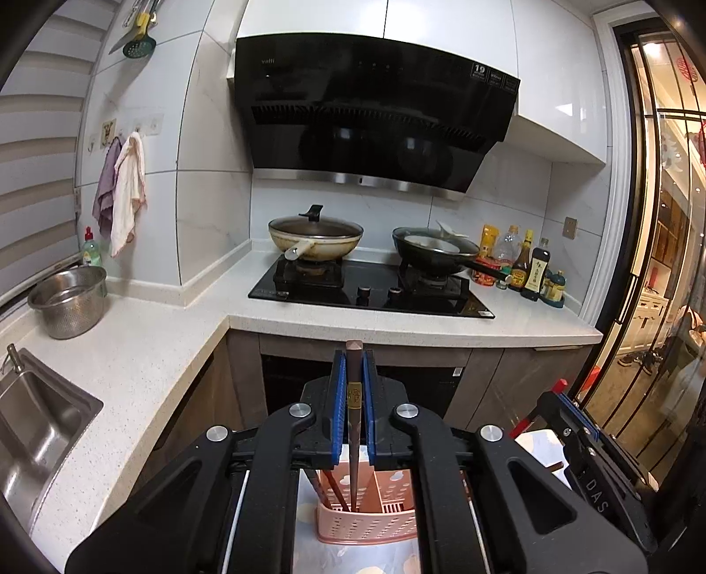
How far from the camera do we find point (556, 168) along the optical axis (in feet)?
3.307

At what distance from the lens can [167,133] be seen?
1.538 ft

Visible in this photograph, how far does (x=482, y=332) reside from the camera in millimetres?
695

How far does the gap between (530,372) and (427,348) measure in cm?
44.3

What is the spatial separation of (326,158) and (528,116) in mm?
755

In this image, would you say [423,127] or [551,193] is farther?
[551,193]

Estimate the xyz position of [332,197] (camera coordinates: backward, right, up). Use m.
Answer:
(-1.105, -0.087, 0.376)

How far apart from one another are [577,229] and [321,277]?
1.137 m

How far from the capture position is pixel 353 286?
885 millimetres

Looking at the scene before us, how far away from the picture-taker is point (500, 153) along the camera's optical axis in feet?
3.395

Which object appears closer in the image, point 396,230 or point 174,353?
point 174,353

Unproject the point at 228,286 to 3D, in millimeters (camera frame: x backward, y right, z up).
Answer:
(-780, -386, -1)

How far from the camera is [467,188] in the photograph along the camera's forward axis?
1013 millimetres

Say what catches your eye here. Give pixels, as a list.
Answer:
- pink utensil basket (366, 526)

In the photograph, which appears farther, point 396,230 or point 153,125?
point 396,230

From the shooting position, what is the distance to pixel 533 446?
0.379 metres

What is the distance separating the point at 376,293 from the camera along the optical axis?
33.58 inches

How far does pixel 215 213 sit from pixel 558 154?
1413mm
